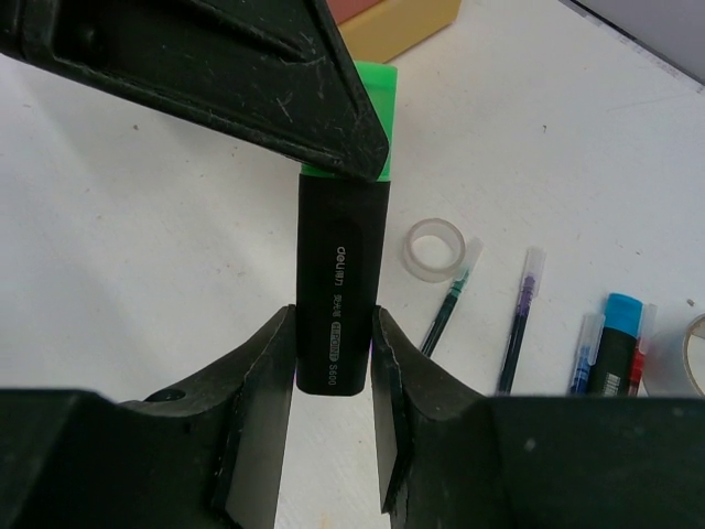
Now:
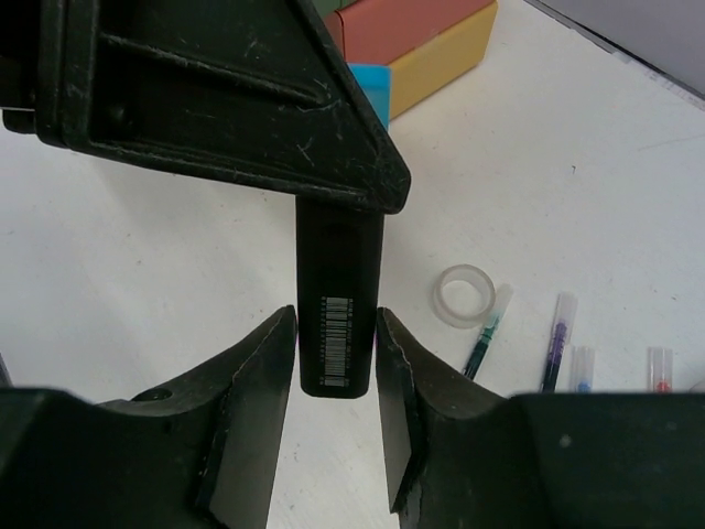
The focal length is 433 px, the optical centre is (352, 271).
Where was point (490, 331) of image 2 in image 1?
[460, 284]
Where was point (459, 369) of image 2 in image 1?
[429, 322]
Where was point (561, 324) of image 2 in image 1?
[529, 277]
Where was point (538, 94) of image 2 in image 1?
[510, 54]
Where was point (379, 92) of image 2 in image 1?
moved
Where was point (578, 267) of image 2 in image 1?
[547, 223]
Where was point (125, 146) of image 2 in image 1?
moved
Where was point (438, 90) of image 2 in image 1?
[411, 49]
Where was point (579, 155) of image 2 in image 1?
[550, 115]
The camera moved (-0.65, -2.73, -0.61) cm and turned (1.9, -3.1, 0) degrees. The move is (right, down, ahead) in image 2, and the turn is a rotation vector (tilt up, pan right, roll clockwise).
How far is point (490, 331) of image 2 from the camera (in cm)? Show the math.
In image 1: (460, 284)
Lens distortion: small
Corrected for the turn = (460, 284) rotated by (-1.9, 3.1, 0) degrees = (485, 299)
Disparity in y = 299 - 331 = -32 px
Pixels from centre = 299 - 271 = 28 px
Depth = (focal length × move down - pixels from centre × move ahead) / disparity = (433 × (-2.73) - 28 × (-0.61)) / (-32) = (-1182.09 - (-17.08)) / (-32) = -1165.01 / (-32) = 36.4 cm
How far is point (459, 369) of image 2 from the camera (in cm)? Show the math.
In image 1: (429, 322)
Lens distortion: small
Corrected for the turn = (429, 322) rotated by (-1.9, 3.1, 0) degrees = (454, 337)
Disparity in y = 337 - 369 = -32 px
Pixels from centre = 337 - 271 = 66 px
Depth = (focal length × move down - pixels from centre × move ahead) / disparity = (433 × (-2.73) - 66 × (-0.61)) / (-32) = (-1182.09 - (-40.26)) / (-32) = -1141.83 / (-32) = 35.7 cm
